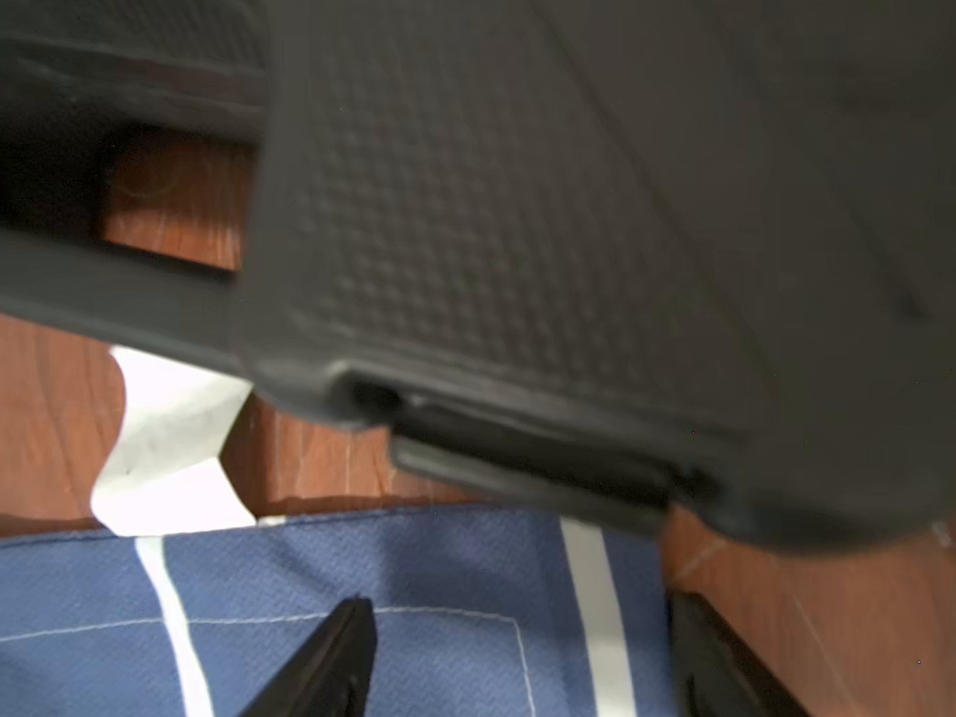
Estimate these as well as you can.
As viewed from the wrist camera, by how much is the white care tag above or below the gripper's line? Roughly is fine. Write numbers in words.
up: one centimetre
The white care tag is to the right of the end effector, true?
no
